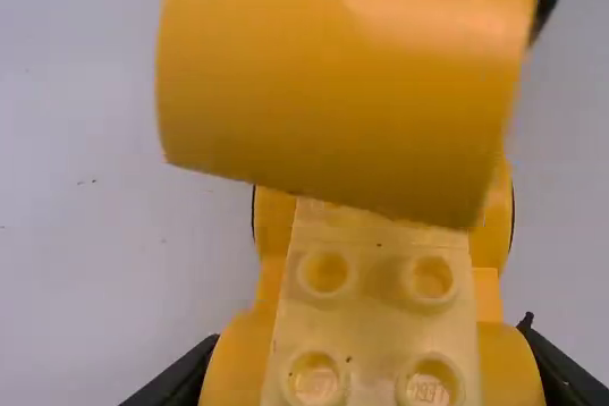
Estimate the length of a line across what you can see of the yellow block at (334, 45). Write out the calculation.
Real span ≈ 3.1 cm
Endpoints: (162, 16), (517, 77)
Apparent span = √((517 − 162)² + (77 − 16)²) = 360 px
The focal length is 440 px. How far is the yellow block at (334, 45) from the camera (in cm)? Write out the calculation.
Depth = focal length × real span / apparent span = 440 × 3.1 / 360 = 3.8 cm
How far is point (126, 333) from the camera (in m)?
0.108
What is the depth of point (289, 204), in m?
0.086
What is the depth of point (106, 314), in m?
0.111
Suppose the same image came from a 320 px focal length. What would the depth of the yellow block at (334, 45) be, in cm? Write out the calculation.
Depth = focal length × real span / apparent span = 320 × 3.1 / 360 = 2.8 cm
